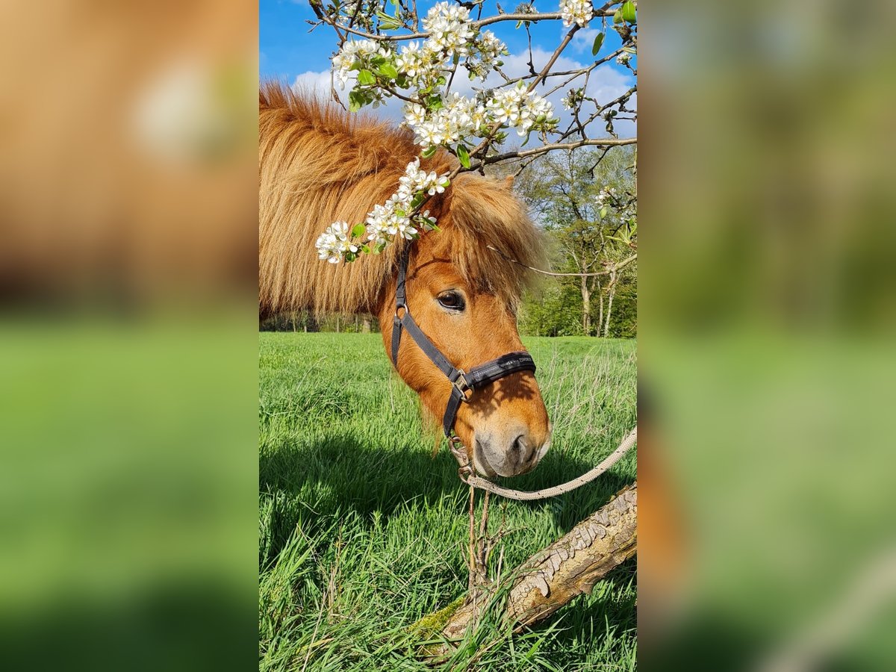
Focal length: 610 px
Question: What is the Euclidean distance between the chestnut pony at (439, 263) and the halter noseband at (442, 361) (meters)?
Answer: about 0.27 m

